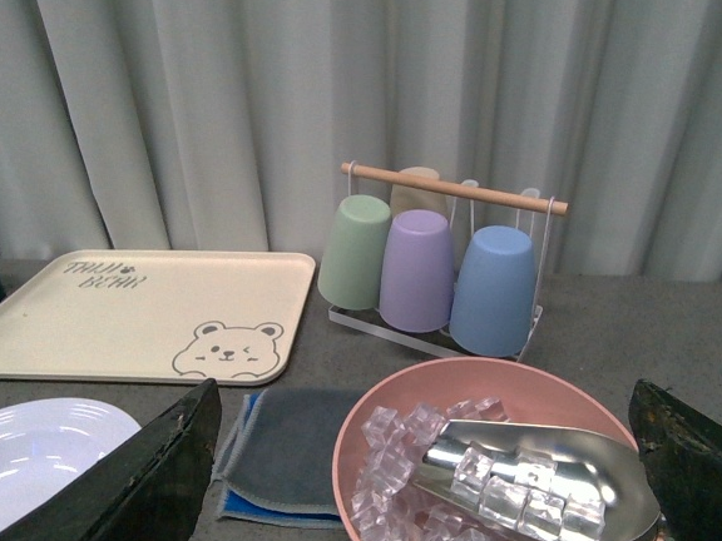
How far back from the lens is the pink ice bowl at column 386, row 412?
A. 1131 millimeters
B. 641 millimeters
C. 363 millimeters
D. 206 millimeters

C

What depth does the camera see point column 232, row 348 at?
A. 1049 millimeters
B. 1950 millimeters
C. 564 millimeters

C

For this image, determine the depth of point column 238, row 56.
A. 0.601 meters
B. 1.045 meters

A

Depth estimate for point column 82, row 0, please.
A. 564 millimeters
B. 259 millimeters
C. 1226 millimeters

A

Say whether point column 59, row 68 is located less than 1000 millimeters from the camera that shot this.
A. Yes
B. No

A

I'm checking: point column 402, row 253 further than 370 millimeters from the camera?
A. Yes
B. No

A

